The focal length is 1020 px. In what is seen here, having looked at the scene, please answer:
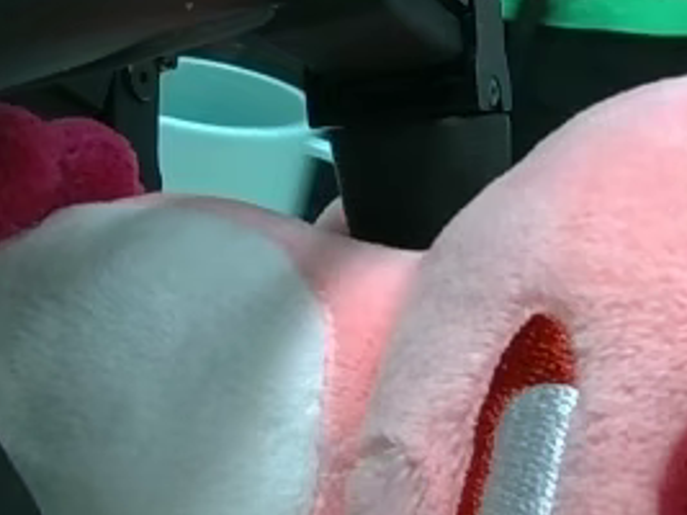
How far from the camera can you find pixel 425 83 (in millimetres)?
143

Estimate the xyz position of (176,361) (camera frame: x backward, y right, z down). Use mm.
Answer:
(-97, -16, 10)

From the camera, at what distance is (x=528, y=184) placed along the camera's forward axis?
0.295 ft

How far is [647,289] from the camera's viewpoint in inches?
3.05

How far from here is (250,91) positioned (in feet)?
1.171

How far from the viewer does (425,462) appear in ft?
0.276

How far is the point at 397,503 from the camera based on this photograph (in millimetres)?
85

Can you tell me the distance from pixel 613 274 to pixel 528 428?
1.4 cm

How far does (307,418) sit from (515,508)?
0.022 meters

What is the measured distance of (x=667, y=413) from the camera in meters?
0.075

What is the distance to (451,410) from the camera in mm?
84

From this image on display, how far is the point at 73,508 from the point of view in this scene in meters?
0.096

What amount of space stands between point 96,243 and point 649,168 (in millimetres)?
55

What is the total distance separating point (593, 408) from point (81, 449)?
0.048 m

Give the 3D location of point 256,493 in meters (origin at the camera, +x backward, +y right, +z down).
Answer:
(-0.093, -0.008, 0.021)

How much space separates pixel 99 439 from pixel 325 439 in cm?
2.2

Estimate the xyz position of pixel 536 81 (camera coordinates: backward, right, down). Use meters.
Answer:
(-0.795, 0.151, -0.138)
